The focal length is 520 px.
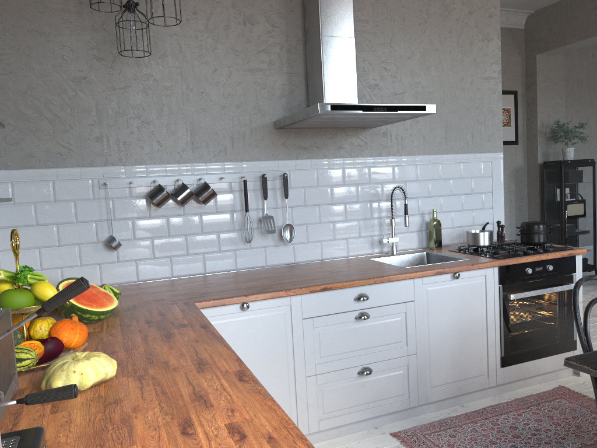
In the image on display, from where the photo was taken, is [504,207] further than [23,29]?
Yes

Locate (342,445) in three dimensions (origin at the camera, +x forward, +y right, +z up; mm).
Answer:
(2686, 113, -1151)

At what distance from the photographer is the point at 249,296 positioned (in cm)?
246

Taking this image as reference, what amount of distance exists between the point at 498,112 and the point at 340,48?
4.87 feet

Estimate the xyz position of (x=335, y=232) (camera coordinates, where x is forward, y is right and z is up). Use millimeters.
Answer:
(3416, 97, -56)

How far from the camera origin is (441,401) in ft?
9.91

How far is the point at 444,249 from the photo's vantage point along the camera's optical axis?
360cm

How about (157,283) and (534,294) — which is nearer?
(157,283)

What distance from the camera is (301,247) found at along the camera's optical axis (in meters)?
3.33

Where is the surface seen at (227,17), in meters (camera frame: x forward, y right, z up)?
(3.10, -0.56, 1.24)

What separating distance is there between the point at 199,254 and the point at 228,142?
0.70 meters

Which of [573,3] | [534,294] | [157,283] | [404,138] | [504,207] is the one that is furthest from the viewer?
[573,3]

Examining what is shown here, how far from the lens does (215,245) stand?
10.2 feet

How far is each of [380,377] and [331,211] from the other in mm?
1119

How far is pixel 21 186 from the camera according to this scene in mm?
2698

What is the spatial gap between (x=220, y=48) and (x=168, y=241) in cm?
120

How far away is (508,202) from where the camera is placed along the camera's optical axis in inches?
258

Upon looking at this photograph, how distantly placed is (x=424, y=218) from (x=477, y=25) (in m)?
1.50

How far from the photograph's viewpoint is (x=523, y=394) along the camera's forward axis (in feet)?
10.4

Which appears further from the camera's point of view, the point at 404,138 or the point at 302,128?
the point at 404,138

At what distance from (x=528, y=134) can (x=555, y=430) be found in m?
4.67

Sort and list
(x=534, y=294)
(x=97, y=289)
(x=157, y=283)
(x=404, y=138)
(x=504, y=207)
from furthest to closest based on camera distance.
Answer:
1. (x=504, y=207)
2. (x=404, y=138)
3. (x=534, y=294)
4. (x=157, y=283)
5. (x=97, y=289)

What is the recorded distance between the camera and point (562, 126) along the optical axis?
242 inches
